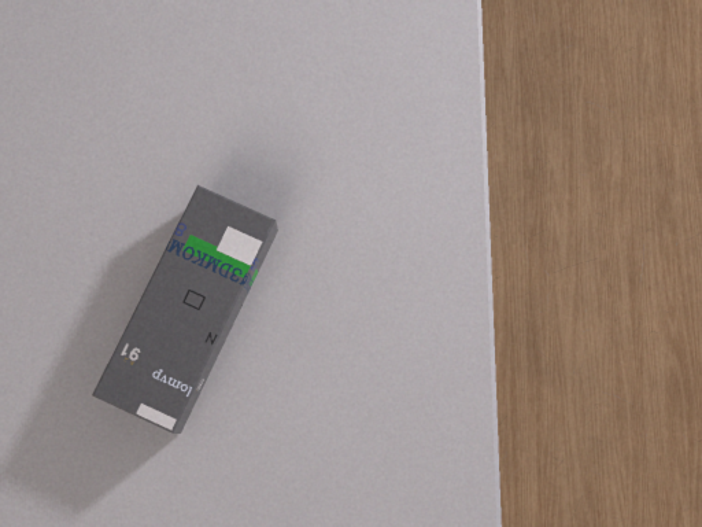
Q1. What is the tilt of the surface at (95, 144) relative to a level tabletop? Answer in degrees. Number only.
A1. 0

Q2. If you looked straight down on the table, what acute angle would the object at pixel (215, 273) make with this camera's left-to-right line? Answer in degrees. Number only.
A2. 66

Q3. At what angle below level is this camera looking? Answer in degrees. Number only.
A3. 79

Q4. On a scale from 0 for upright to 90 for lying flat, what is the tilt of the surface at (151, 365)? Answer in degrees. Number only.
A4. 90

